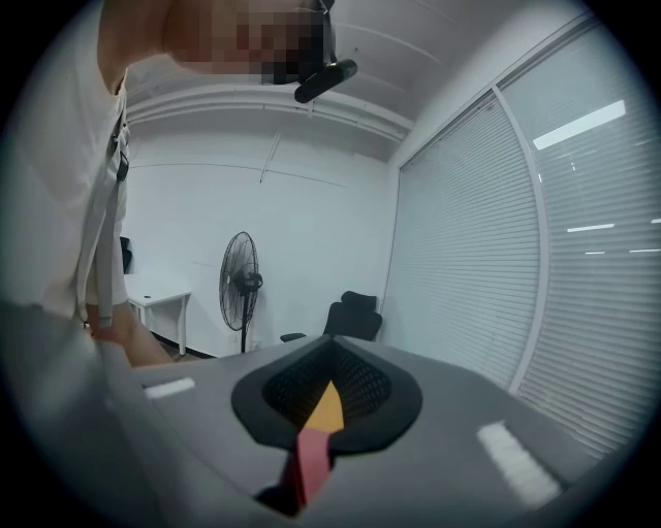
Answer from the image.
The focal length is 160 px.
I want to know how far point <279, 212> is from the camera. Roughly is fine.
Point <279, 212> sits about 148 cm away.
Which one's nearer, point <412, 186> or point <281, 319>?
Point <412, 186>, it seems.
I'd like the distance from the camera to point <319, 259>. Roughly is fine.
Roughly 153 cm.
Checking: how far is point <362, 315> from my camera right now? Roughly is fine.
That's 134 cm.
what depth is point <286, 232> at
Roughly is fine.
Maybe 149 cm.
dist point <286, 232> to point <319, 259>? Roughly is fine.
My estimate is 42 cm.
